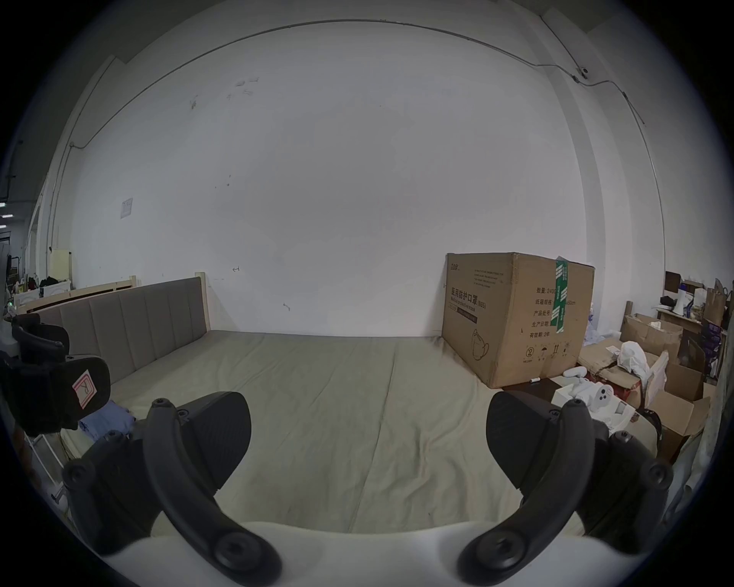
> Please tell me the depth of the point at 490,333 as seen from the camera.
From the viewpoint of this photo, the point at 490,333 is 730 millimetres away.
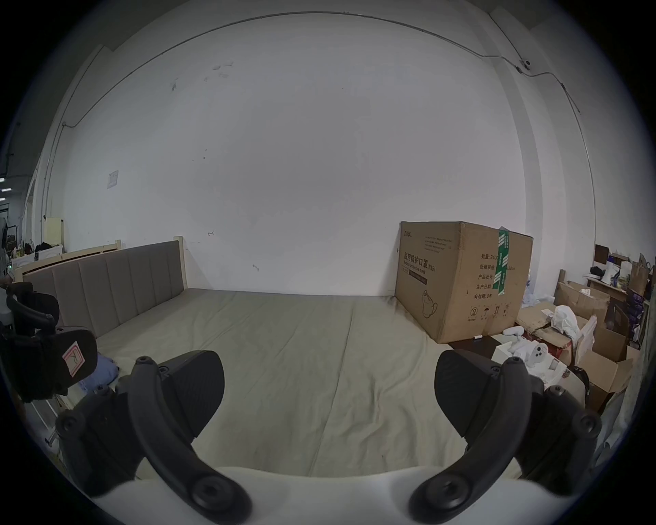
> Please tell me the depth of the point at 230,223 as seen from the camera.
From the viewpoint of this photo, the point at 230,223 is 1145 millimetres away.
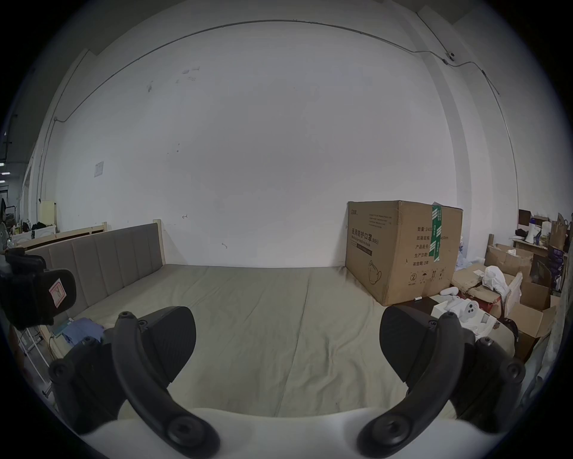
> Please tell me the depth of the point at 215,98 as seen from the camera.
From the viewpoint of this photo, the point at 215,98 is 1054 millimetres away.
